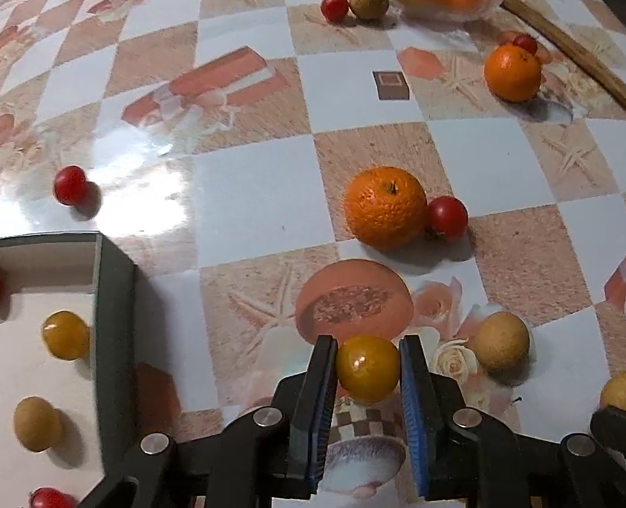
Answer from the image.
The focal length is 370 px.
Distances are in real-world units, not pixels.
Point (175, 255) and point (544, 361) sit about 7.4 inches from each other.
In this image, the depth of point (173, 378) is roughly 6.0 inches.
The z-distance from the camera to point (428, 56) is 8.5 inches.
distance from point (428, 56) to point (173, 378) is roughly 9.5 inches
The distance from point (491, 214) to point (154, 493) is 7.4 inches.
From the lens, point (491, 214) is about 7.0 inches away.
